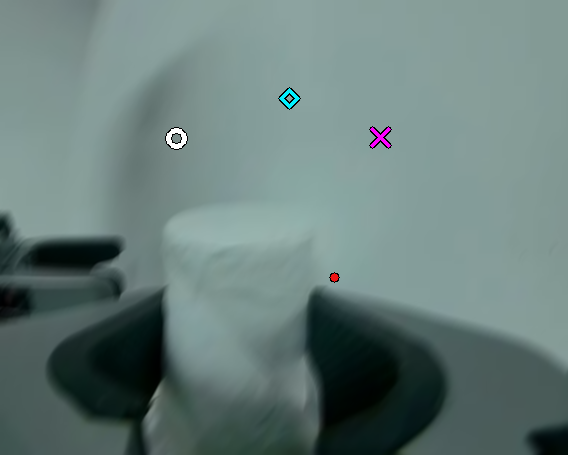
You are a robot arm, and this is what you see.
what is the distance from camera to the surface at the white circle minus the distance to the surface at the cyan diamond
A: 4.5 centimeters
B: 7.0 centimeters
B
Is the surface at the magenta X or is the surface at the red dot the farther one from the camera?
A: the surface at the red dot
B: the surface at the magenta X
A
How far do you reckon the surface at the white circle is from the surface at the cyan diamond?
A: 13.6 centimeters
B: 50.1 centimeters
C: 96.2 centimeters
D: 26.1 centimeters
A
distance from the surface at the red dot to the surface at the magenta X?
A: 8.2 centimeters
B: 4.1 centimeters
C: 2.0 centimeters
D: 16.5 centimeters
A
